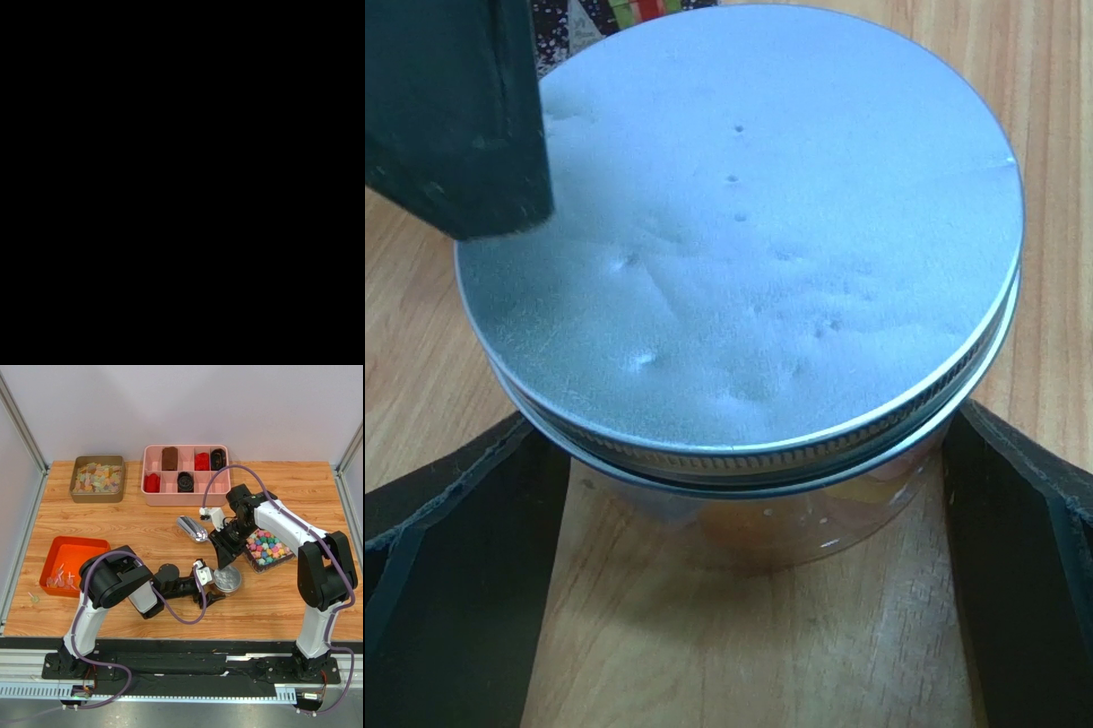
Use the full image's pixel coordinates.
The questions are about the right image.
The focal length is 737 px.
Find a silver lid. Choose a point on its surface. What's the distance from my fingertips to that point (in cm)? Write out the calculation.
Where the fingertips would meet: at (758, 422), depth ≈ 14.9 cm
Silver lid: at (743, 236), depth ≈ 10.0 cm
Forward = object depth − fingertip depth = 10.0 − 14.9 = -4.9 cm
Right of the fingertips ≈ -0.2 cm
Down from the fingertips ≈ -3.1 cm
Distance = √(forward² + right² + down²) = √((-4.9)² + (-0.2)² + (-3.1)²) = 5.8 cm
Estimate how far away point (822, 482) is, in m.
0.09
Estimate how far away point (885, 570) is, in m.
0.14
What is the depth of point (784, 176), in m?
0.10
